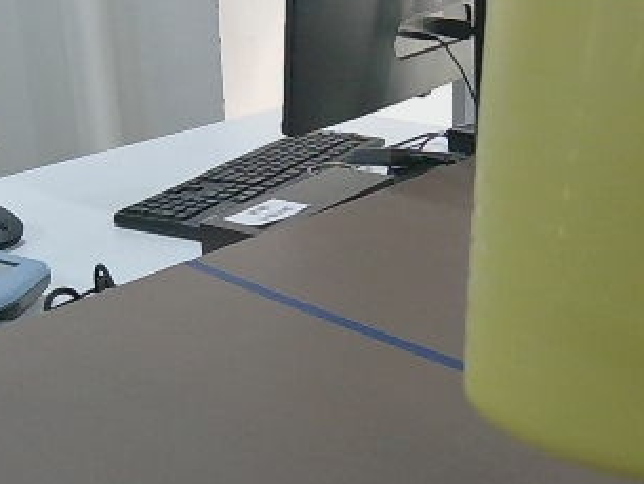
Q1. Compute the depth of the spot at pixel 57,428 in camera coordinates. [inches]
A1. 20 in.

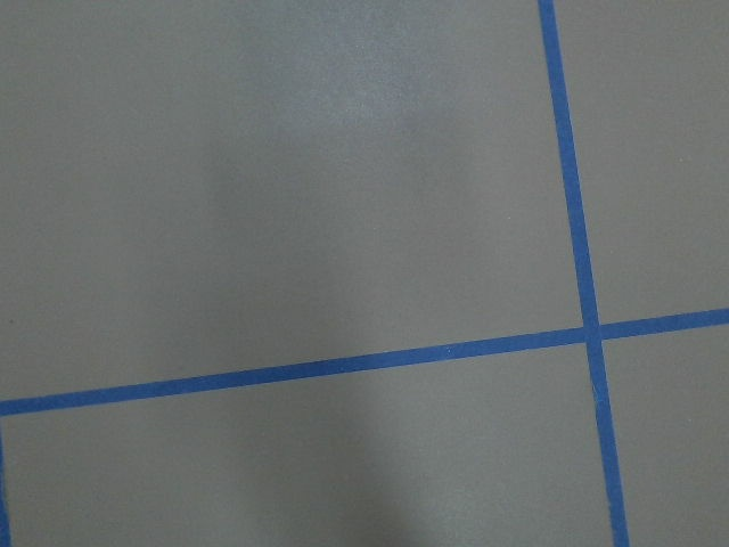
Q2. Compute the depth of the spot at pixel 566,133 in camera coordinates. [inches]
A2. 13 in.

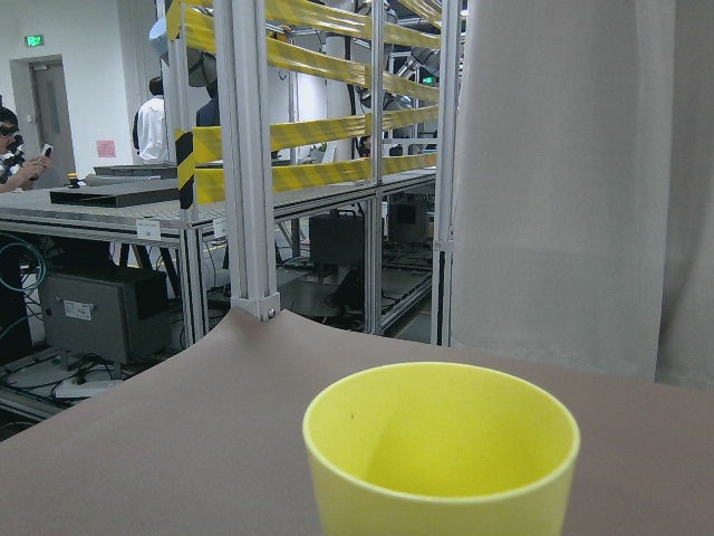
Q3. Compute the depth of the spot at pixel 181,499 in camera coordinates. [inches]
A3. 11 in.

